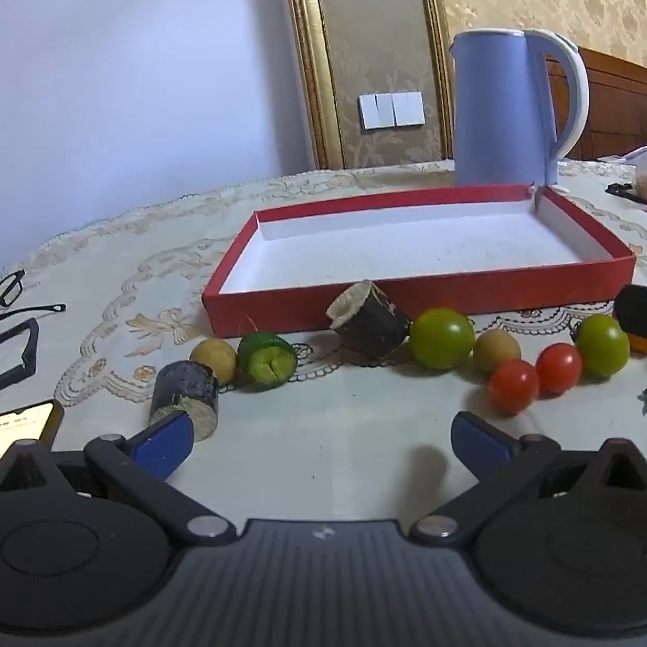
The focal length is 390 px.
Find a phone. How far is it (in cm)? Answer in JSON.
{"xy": [38, 421], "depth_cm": 19.3}
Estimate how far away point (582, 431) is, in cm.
15.0
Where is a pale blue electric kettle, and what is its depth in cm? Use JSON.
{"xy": [505, 123], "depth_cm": 40.3}
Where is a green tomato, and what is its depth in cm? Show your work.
Location: (440, 333)
Endpoints: (415, 357), (466, 317)
Size in the image = sqrt((466 - 415)**2 + (357 - 317)**2) = 65 px
Real size ~ 3.5 cm
Distance = focal length * real size / size in the image = 390 * 3.5 / 65 = 21.0 cm
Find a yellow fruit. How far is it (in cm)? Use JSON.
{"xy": [213, 352], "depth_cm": 21.3}
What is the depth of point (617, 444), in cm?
7.5
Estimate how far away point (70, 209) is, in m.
0.890
